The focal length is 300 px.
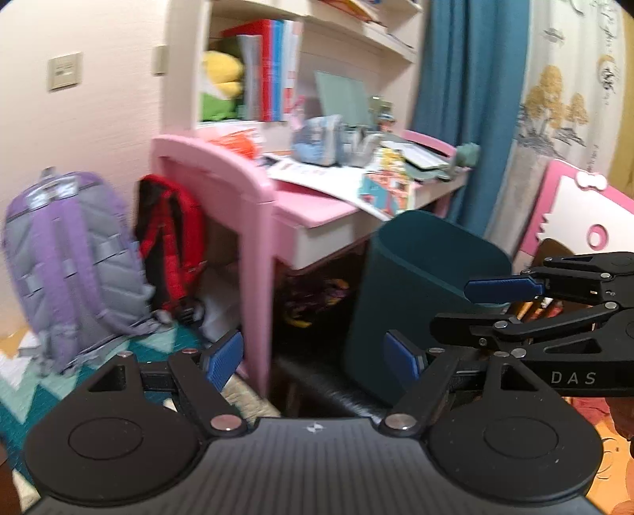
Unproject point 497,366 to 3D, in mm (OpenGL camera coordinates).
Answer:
(58, -33, -77)

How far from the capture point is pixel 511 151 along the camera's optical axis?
1018 millimetres

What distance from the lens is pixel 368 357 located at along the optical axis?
452 millimetres

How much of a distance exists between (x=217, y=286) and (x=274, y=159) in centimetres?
50.1

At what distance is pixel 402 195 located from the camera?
54.9 cm

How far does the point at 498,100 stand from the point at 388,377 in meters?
1.183

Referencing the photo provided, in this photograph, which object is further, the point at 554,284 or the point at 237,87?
the point at 237,87

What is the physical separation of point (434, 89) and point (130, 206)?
1295 millimetres

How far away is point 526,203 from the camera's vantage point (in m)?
1.000

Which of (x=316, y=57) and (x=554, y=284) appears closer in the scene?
(x=554, y=284)

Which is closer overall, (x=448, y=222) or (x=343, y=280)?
(x=448, y=222)

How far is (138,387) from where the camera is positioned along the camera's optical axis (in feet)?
0.230

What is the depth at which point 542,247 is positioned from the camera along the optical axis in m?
0.496

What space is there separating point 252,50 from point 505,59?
1.021 meters

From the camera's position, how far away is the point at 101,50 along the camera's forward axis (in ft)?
1.405

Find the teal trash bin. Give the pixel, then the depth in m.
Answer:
(420, 301), 0.350 m

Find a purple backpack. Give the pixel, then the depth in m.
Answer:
[67,265], 0.471 m

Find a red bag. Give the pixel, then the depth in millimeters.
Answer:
(169, 241), 607 millimeters

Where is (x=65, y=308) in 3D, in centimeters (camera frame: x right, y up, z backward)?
(-53.1, -10.0, -46.6)

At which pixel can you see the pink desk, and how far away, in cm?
(246, 191), 44.0 cm

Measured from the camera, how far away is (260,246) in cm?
47.0
